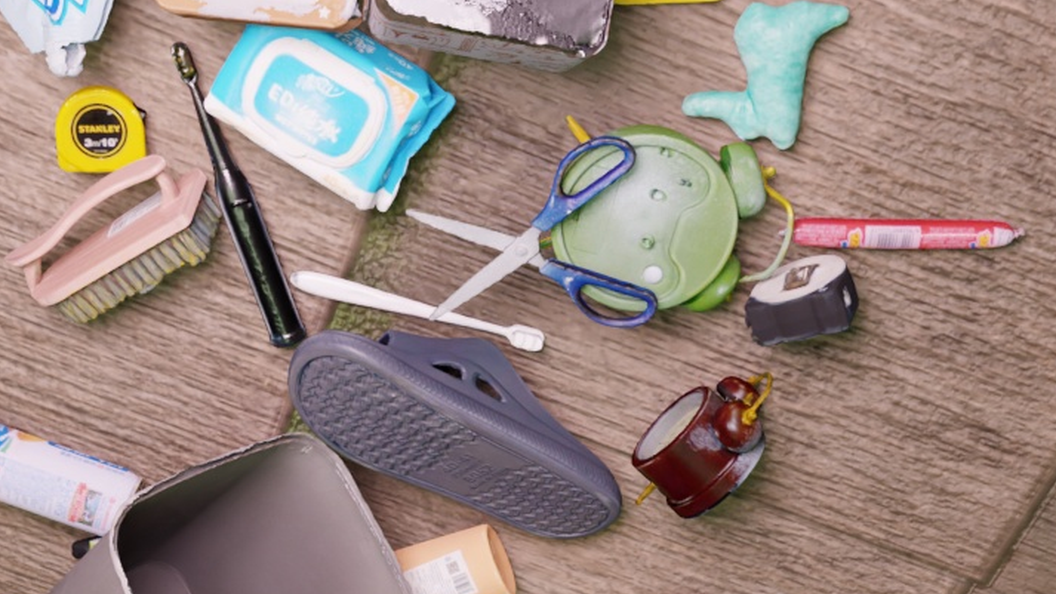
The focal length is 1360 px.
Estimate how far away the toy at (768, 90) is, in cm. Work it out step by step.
Edge pixels: (806, 0), (745, 141)
Actual size parallel to the image plane ≈ 9.4 cm
Size in the image = sqrt((806 - 745)^2 + (141 - 0)^2) = 154 px
Depth = focal length * actual size / size in the image = 1360 * 9.4 / 154 = 83.0 cm
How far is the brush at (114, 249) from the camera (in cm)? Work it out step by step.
Edge pixels: (27, 284), (208, 183)
Actual size parallel to the image plane ≈ 13.8 cm
Size in the image = sqrt((208 - 27)^2 + (284 - 183)^2) = 207 px
Depth = focal length * actual size / size in the image = 1360 * 13.8 / 207 = 90.7 cm
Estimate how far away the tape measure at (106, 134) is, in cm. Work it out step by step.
Edge pixels: (54, 131), (146, 131)
Actual size parallel to the image plane ≈ 6.0 cm
Size in the image = 146 - 54 = 92 px
Depth = focal length * actual size / size in the image = 1360 * 6.0 / 92 = 88.7 cm
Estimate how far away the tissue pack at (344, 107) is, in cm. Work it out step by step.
Edge pixels: (237, 42), (416, 153)
Actual size parallel to the image plane ≈ 13.2 cm
Size in the image = sqrt((416 - 237)^2 + (153 - 42)^2) = 211 px
Depth = focal length * actual size / size in the image = 1360 * 13.2 / 211 = 85.1 cm
